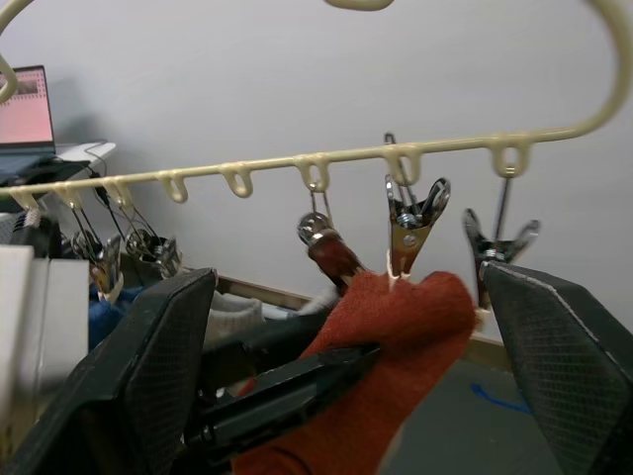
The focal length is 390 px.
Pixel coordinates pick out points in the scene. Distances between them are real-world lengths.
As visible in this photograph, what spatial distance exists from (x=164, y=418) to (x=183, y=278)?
38 millimetres

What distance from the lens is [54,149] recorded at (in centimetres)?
97.0

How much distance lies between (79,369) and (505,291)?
92 mm

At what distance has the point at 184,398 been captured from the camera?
80mm

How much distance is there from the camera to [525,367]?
0.273 feet

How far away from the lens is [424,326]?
0.465ft

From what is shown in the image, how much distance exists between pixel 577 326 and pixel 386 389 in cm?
8.9

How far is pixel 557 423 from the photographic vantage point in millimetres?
73

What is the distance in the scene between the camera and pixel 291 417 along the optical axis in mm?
128

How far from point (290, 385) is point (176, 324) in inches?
2.70

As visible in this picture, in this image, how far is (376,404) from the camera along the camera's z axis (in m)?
0.14

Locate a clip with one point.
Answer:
(407,223)

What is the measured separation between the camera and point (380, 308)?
0.14m

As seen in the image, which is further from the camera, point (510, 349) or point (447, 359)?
point (447, 359)

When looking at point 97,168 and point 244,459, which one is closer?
point 244,459

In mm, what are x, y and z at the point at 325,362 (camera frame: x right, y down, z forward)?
(3, 45, 138)

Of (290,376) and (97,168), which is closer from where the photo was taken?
(290,376)

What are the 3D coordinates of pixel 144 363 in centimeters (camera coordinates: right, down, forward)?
(-2.9, 2.1, 6.5)
